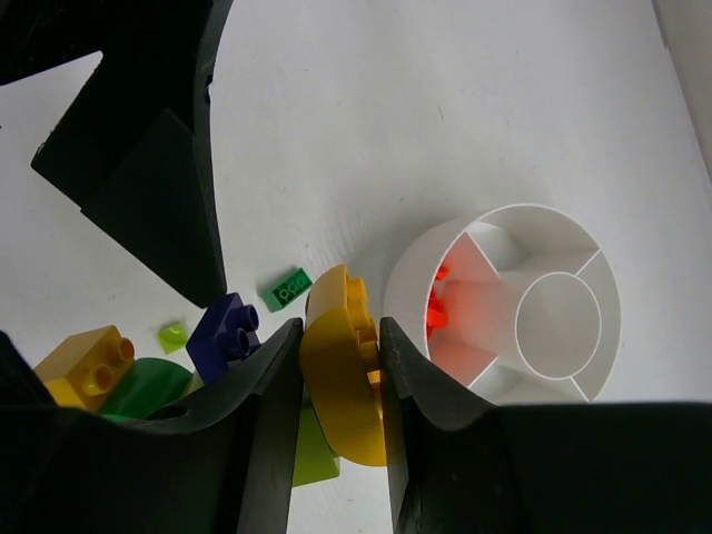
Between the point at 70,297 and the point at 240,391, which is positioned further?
the point at 70,297

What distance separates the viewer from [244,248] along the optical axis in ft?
1.03

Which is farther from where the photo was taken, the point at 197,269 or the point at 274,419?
the point at 197,269

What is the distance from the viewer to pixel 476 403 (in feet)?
0.25

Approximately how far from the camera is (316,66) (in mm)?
330

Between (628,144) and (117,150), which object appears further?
(628,144)

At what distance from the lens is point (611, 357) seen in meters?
0.29

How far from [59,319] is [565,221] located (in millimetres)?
332

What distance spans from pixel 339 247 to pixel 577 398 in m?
0.19

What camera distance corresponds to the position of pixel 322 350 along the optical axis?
0.417 feet

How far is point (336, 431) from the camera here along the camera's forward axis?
138mm

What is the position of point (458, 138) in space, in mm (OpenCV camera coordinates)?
(84, -110, 366)

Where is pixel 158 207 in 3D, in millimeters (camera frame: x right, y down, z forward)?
(-66, -21, 145)

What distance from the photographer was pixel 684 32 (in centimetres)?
43.7

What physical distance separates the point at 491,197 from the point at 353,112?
0.14m

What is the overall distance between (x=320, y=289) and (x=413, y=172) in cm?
23.4

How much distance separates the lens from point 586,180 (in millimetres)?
407
